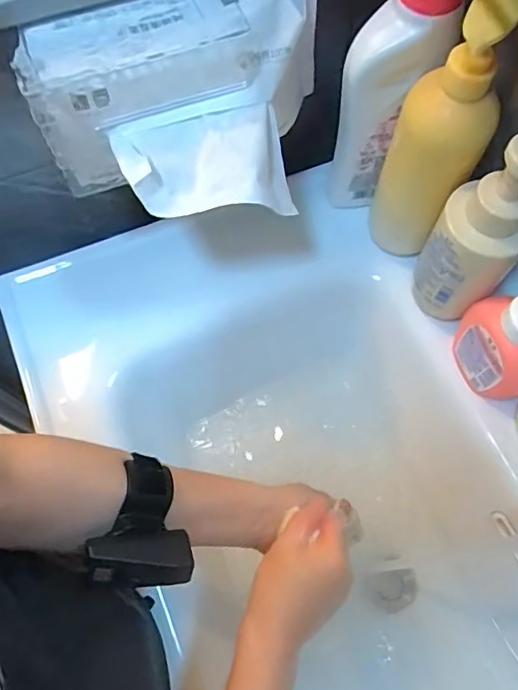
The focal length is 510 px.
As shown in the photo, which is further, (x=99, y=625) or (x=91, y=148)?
(x=91, y=148)

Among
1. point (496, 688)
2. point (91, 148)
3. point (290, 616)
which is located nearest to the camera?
point (290, 616)

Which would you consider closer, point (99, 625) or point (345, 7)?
point (99, 625)

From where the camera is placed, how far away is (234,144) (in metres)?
0.414

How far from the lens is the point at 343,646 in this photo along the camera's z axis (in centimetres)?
54.1

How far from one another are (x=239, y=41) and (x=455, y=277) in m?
0.256

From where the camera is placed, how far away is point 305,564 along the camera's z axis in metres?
0.371

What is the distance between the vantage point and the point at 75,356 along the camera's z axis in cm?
56.7

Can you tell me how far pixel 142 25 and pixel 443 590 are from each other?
605 mm

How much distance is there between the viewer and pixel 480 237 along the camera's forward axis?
420 mm

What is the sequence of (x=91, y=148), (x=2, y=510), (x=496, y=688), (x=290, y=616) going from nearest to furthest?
1. (x=2, y=510)
2. (x=290, y=616)
3. (x=91, y=148)
4. (x=496, y=688)

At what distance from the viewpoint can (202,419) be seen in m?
0.611

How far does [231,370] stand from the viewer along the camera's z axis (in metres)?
0.610

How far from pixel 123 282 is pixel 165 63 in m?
0.243

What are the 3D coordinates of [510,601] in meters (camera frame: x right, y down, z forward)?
(0.265, 0.271, 0.512)

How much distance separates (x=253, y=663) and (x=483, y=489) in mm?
323

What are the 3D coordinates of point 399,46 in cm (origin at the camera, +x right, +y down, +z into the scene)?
(11.1, -23.4, 41.9)

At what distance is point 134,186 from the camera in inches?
15.78

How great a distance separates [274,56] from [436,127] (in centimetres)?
14.1

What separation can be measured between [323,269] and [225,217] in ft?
0.407

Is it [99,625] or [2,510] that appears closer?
[2,510]

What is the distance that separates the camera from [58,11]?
395mm

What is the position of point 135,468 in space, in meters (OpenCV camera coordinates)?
(-0.090, 0.092, 0.375)
